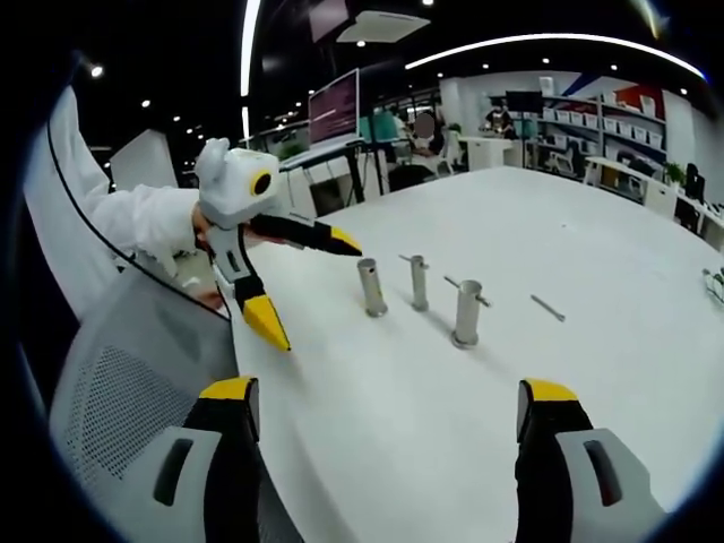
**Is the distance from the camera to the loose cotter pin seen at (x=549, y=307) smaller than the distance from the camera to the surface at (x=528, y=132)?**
Yes.

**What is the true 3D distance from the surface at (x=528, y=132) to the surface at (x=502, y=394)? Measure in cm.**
roughly 432.2 centimeters

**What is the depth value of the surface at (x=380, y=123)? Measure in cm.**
Looks like 164.7 centimeters.

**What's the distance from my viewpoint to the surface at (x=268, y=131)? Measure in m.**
4.163 meters, roughly.

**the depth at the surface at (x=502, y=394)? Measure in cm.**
Somewhere near 16.0 centimeters.

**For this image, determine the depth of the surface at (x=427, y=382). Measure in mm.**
It's 187 millimeters away.

